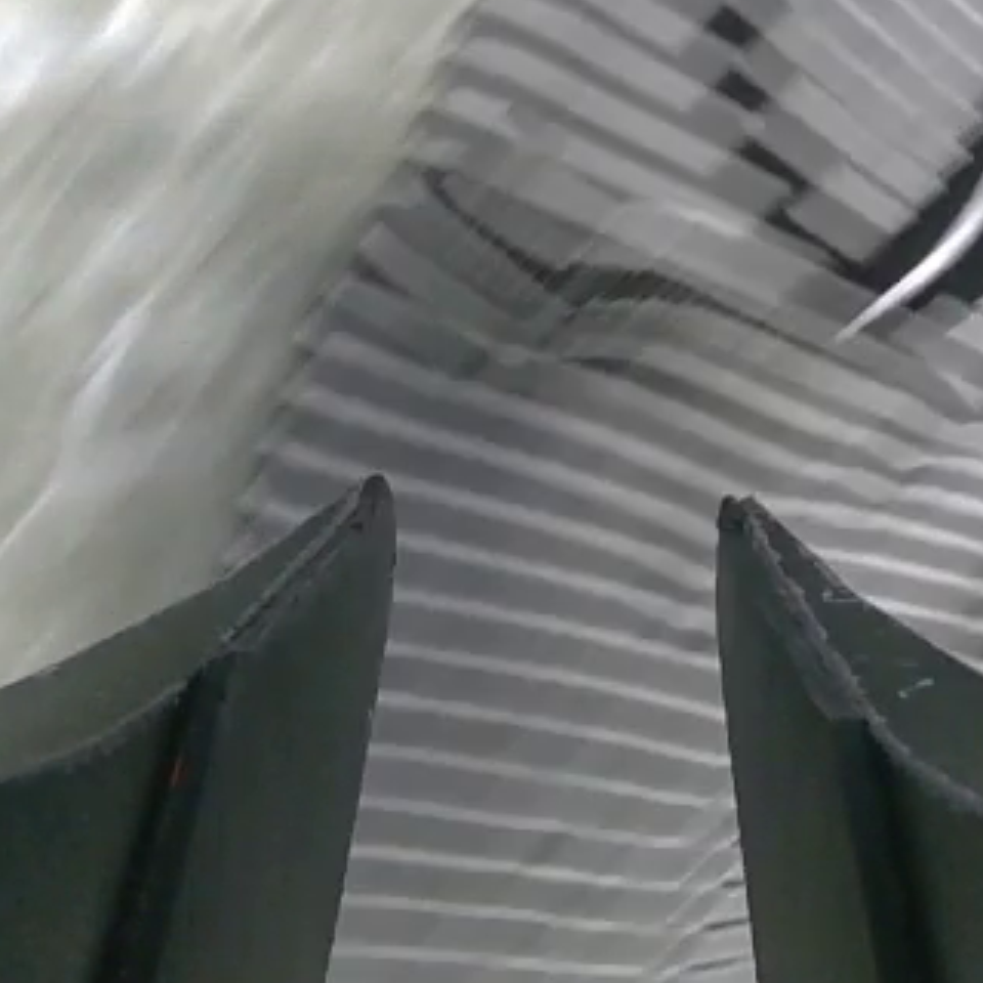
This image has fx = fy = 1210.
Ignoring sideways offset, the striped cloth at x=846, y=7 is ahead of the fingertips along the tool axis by 15 centimetres.
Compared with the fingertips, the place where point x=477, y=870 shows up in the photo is lower.
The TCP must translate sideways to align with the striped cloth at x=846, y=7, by 6 centimetres to the right.
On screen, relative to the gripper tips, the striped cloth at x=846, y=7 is higher.
